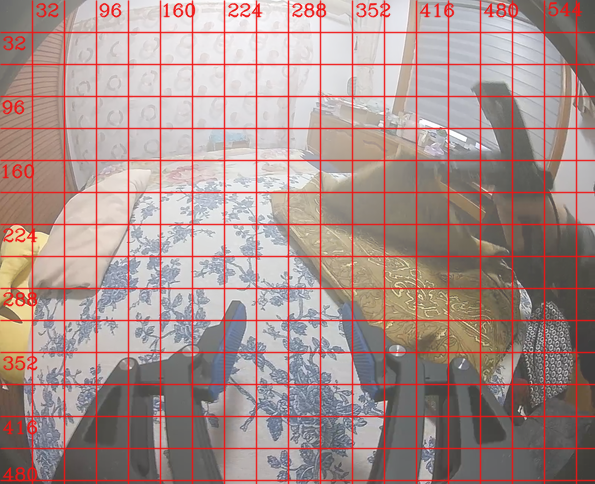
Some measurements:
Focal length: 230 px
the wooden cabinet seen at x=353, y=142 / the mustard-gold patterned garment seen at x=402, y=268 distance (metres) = 1.742
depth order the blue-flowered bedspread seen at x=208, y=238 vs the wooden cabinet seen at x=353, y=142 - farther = wooden cabinet
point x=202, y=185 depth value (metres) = 0.356
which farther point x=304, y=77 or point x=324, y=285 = point x=304, y=77
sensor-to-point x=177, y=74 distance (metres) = 1.278
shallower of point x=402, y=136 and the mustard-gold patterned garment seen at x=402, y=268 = mustard-gold patterned garment seen at x=402, y=268
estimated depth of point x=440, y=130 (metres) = 1.275
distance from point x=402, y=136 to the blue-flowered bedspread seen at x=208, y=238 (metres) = 1.857
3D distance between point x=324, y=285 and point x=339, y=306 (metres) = 0.028
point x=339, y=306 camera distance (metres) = 0.205
